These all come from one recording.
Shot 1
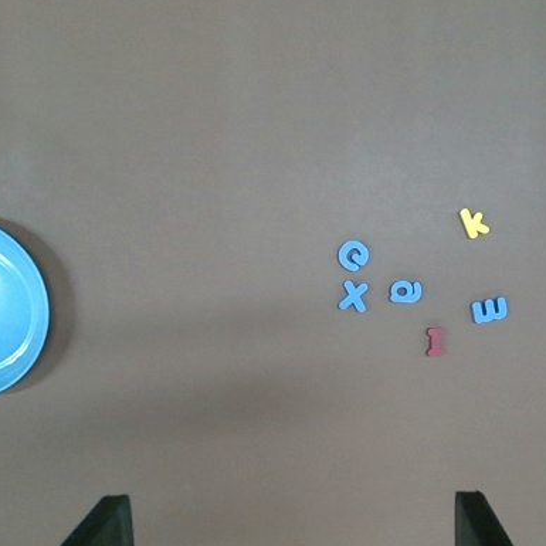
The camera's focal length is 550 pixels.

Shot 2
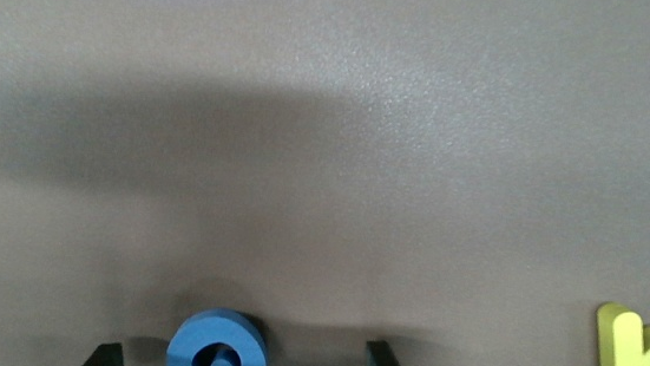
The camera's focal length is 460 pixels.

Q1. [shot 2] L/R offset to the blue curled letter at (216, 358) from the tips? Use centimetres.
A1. Left 0.8 centimeters.

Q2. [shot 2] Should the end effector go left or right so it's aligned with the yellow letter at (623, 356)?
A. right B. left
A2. A.

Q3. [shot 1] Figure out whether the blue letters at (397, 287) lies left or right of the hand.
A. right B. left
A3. A.

